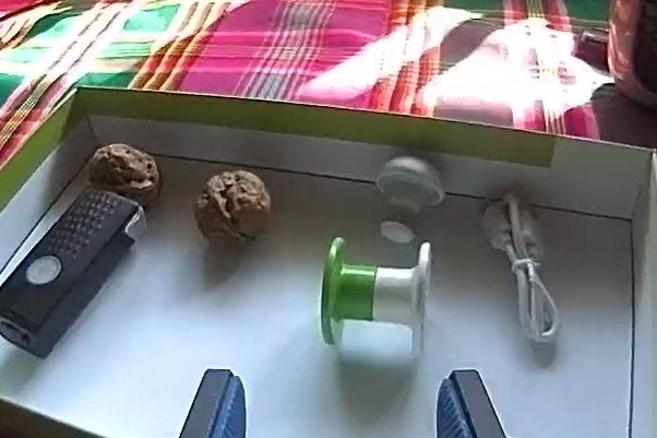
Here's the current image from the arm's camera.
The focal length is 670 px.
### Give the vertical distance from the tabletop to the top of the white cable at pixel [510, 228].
2.0 cm

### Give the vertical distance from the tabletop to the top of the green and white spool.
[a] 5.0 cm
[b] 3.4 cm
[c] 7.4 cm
b

